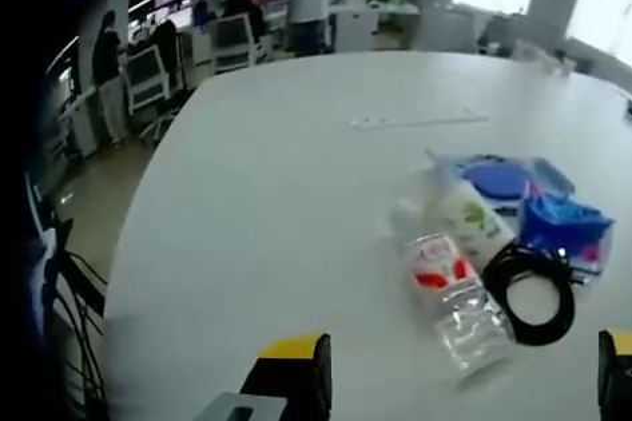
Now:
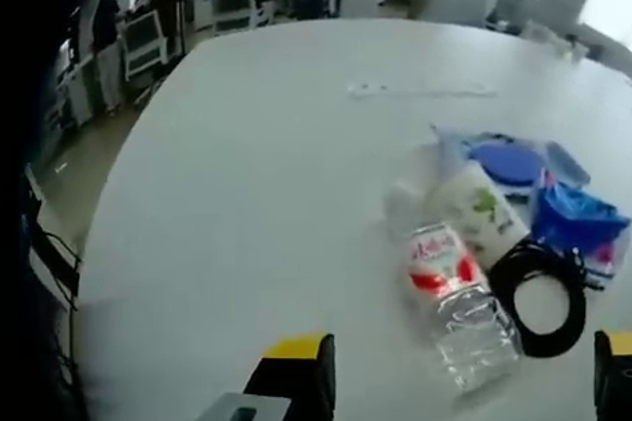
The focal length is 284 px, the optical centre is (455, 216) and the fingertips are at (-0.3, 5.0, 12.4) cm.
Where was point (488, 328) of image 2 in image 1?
[485, 319]
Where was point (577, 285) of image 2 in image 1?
[566, 282]
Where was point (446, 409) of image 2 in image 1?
[449, 391]
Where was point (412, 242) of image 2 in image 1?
[414, 249]
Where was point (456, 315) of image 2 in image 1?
[456, 308]
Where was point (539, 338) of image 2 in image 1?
[532, 328]
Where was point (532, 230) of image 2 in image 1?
[520, 236]
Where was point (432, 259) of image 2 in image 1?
[432, 261]
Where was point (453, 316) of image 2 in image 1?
[453, 308]
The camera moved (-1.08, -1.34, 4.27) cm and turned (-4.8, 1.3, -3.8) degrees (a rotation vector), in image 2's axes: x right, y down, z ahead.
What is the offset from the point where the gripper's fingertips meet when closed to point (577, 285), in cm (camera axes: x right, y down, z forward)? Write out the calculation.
In image 1: (566, 282)
Lens distortion: too large to triangulate
Estimated depth: about 26.1 cm
Right of the camera: about 12.3 cm
Down from the camera: about 6.9 cm
From the fingertips = (right, down, depth) - fingertips = (12.3, 6.9, 26.1) - (-0.3, 5.0, 12.4) = (12.6, 1.9, 13.7) cm
Between the fingers? no
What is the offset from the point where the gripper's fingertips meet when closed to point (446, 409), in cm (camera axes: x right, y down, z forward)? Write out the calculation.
In image 1: (449, 391)
Lens distortion: too large to triangulate
Estimated depth: about 17.3 cm
Right of the camera: about -0.6 cm
Down from the camera: about 14.1 cm
From the fingertips = (right, down, depth) - fingertips = (-0.6, 14.1, 17.3) - (-0.3, 5.0, 12.4) = (-0.3, 9.1, 4.9) cm
Between the fingers? no
